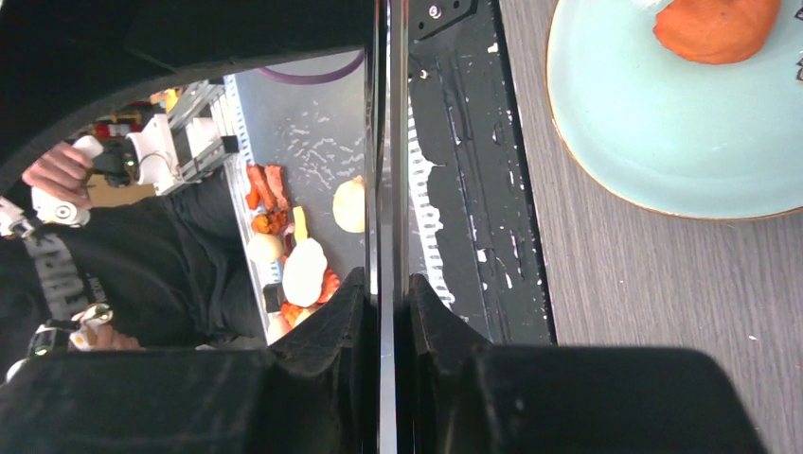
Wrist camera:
Question: how much left or right till im lined up with the pale green plate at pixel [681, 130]
I need it in centimetres.
Answer: From here, 17.6 cm right.

Question: From the tips of the fingers, how far forward along the approach axis is the pale green plate (centimetres)?
Answer: It's 12.3 cm.

